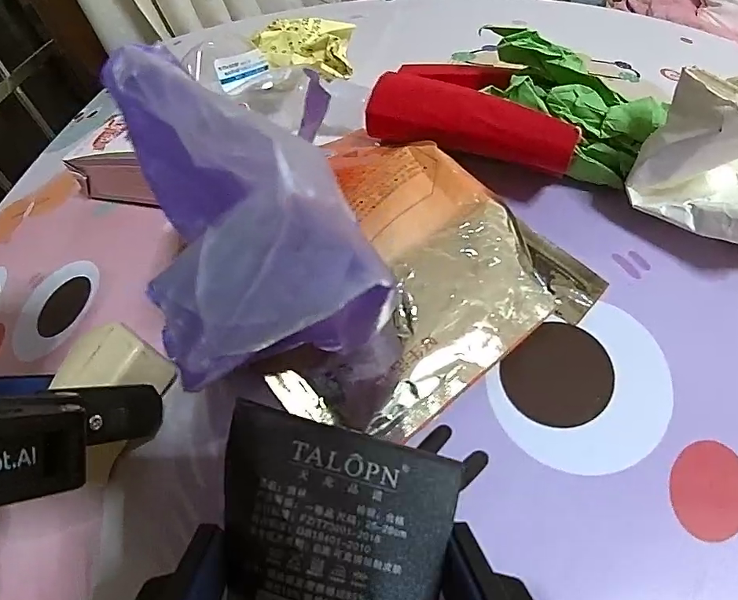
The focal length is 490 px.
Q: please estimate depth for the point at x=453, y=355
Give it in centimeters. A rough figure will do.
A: 15 centimeters.
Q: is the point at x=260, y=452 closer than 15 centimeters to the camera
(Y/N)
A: Y.
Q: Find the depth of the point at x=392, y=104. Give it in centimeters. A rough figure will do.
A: 20 centimeters.
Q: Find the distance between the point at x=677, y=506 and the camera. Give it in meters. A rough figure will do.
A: 0.12 meters.
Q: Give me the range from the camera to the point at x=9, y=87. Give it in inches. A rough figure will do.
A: 21 inches.
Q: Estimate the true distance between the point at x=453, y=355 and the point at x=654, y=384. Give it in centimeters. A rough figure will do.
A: 7 centimeters.
